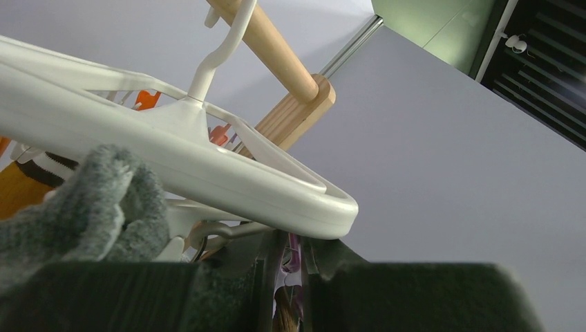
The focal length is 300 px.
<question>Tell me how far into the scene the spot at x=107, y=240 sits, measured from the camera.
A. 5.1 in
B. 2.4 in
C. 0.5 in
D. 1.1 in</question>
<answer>B. 2.4 in</answer>
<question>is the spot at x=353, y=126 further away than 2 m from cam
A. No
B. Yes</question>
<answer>A. No</answer>
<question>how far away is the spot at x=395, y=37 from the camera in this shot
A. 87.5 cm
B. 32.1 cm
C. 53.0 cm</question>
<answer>A. 87.5 cm</answer>
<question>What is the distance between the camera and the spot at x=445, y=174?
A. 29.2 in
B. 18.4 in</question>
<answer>A. 29.2 in</answer>
